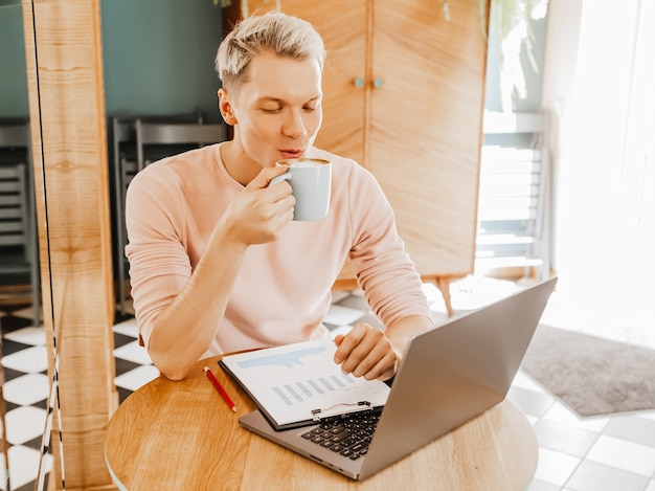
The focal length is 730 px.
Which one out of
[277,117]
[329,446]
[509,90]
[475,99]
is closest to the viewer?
[329,446]

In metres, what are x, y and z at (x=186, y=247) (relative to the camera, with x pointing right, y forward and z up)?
(-0.29, 1.51, 0.00)

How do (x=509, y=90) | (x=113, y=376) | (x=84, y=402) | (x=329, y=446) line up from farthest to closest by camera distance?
(x=509, y=90) > (x=113, y=376) > (x=84, y=402) > (x=329, y=446)

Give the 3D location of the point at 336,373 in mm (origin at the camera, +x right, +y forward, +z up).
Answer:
(15, 1234, -216)

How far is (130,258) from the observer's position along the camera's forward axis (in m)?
1.42

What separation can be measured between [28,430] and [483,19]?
2.91m

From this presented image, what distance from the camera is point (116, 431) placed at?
109 centimetres

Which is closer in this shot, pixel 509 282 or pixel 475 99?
pixel 475 99

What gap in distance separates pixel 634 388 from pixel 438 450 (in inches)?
87.3

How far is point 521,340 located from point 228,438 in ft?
1.48

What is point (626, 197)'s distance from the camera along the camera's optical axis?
416 cm

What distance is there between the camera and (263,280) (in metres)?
1.53

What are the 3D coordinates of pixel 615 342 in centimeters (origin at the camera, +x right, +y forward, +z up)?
(136, 344, -46)

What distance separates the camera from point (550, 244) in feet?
14.5

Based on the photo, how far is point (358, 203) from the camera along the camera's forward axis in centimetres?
161

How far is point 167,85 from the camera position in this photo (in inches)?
157

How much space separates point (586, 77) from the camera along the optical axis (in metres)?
4.16

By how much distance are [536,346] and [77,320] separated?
2165 mm

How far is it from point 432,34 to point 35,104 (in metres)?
2.22

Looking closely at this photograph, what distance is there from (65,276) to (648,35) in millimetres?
3403

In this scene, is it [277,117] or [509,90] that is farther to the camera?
[509,90]

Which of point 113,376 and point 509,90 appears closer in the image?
point 113,376

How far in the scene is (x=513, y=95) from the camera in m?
4.30
